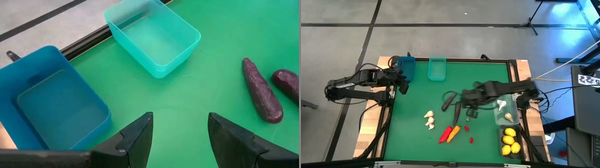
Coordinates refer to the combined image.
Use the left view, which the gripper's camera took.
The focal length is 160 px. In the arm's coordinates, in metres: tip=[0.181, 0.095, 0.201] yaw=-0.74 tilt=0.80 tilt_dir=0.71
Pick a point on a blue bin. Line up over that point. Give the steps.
Blue bin: pixel (55, 105)
Where the gripper would land: (154, 150)
Error right in the image ≈ -0.188 m
Error up in the image ≈ 0.076 m
Image right, in the arm's axes = (cos(yaw), sin(yaw)) = (cos(-0.74), sin(-0.74)) = (0.738, -0.674)
Image up, in the arm's axes = (-sin(yaw), cos(yaw)) = (0.674, 0.738)
Move = error right × image right + error up × image up = -0.188 × (0.738, -0.674) + 0.076 × (0.674, 0.738) = (-0.088, 0.183) m
New position = tip + move = (0.181, 0.095) + (-0.088, 0.183) = (0.093, 0.278) m
Length of the move = √((-0.088)² + 0.183²) = 0.203 m
Lined up before the move (within 0.02 m)? 0.203 ≥ 0.02, so no
